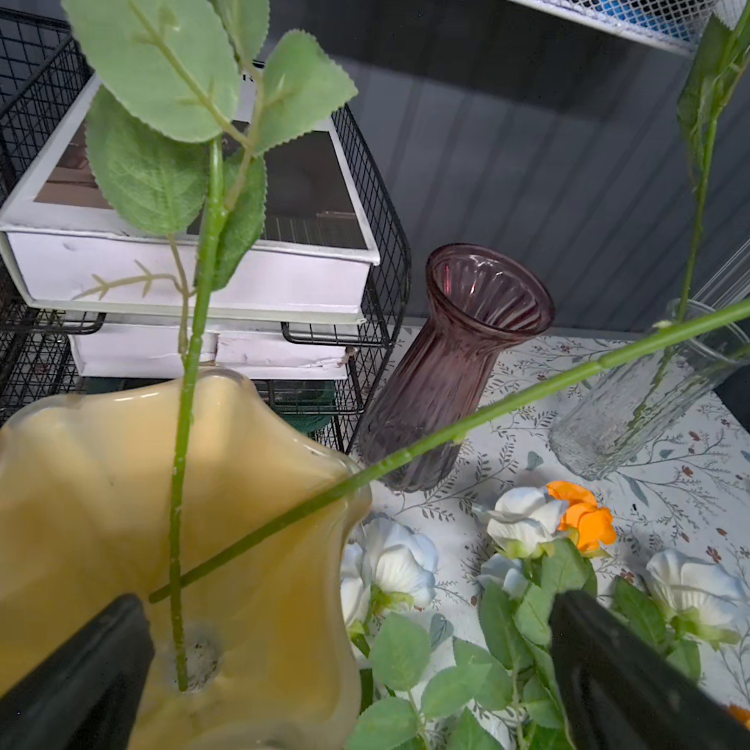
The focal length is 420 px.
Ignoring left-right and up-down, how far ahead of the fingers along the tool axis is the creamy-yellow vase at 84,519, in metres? 0.071
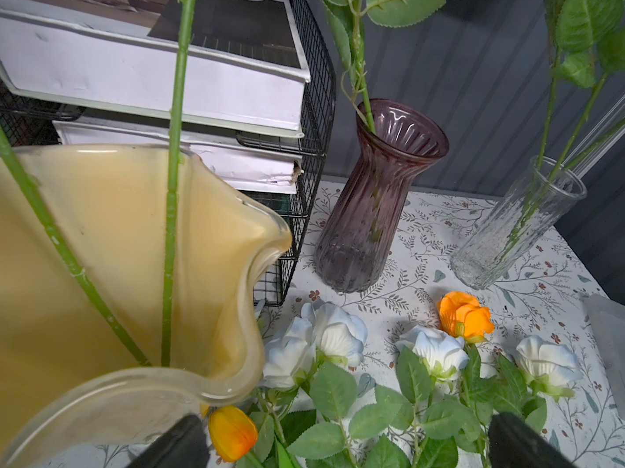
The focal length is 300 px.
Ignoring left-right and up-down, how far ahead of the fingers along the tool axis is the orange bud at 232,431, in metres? 0.101
